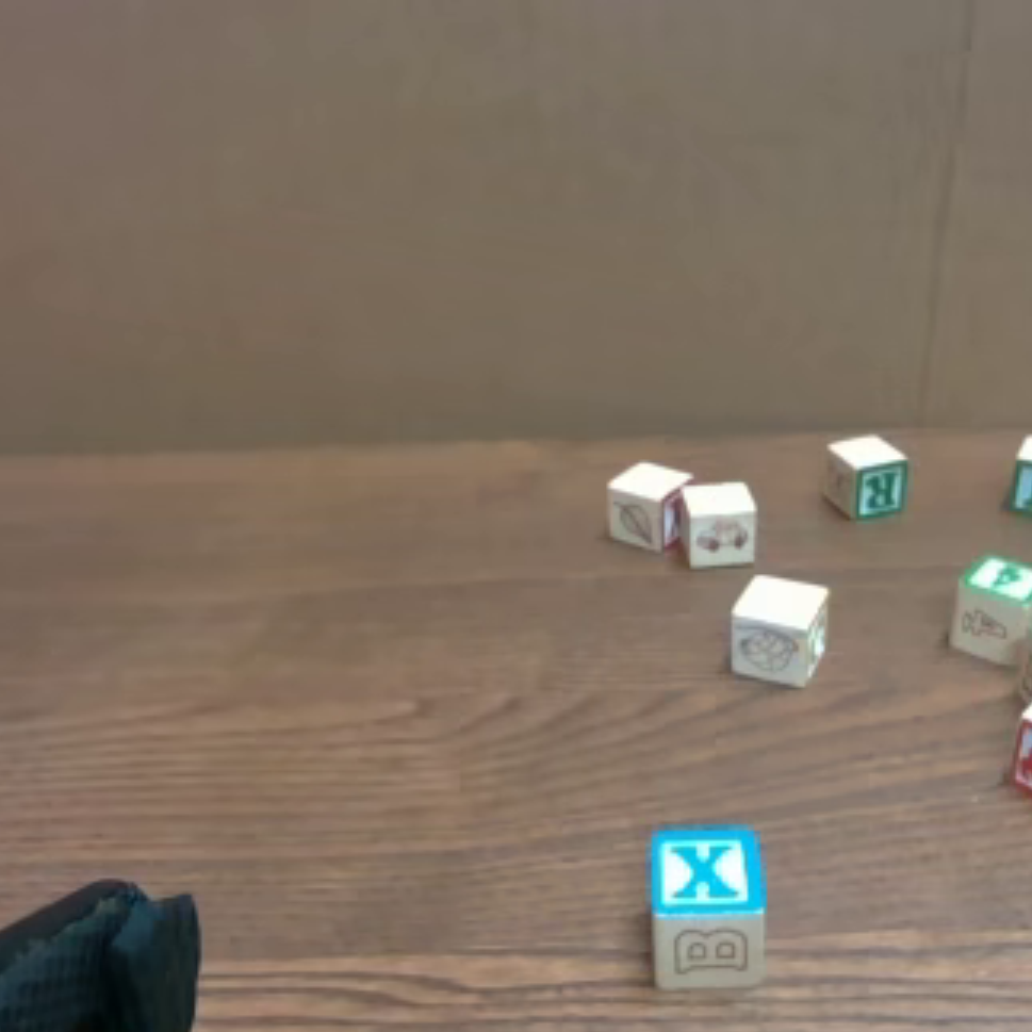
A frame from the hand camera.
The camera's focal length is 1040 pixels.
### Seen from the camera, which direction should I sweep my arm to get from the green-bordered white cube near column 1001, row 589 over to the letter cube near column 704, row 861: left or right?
left

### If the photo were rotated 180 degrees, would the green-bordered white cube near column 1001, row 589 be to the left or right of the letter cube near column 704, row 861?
left

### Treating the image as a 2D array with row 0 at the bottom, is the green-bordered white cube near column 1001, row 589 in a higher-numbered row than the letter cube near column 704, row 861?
yes

